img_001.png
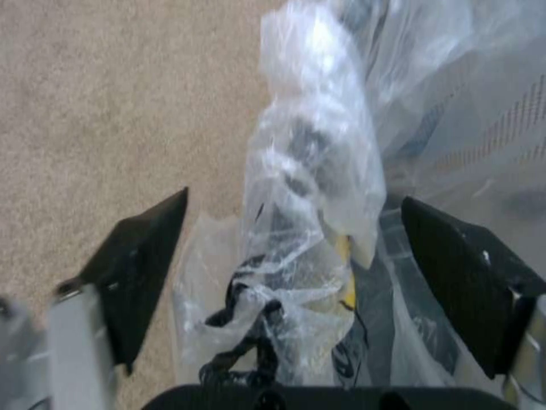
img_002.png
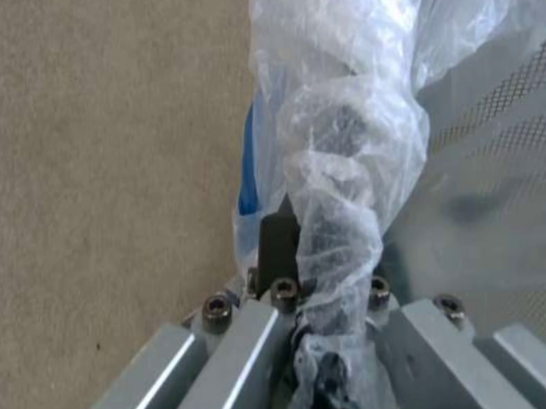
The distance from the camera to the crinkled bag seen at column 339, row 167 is 10 cm.
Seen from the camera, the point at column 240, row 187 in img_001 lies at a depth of 34 cm.
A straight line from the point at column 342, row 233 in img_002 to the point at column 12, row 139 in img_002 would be 41 cm long.
